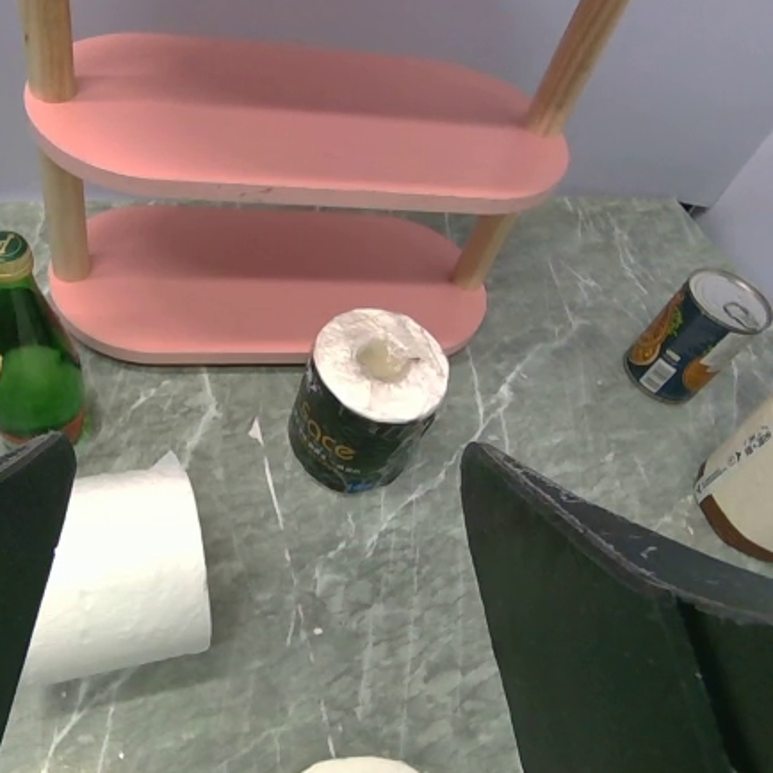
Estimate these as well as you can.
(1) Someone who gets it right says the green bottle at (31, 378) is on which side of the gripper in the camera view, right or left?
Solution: Left
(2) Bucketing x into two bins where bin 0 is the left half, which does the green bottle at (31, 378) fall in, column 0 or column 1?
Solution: Column 0
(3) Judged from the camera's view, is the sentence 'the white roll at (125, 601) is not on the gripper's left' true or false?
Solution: False
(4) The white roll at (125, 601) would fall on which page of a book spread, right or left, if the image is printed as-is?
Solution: Left
